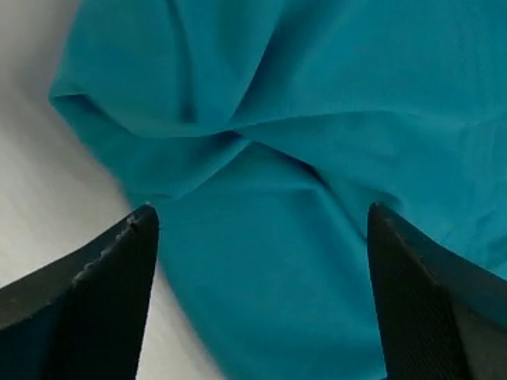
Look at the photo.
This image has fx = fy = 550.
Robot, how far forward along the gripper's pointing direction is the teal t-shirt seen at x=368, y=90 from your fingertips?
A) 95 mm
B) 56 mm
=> A
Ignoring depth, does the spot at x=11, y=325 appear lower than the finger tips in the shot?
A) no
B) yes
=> B
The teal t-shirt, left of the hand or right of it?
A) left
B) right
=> B
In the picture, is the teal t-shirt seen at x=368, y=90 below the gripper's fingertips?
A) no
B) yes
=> A
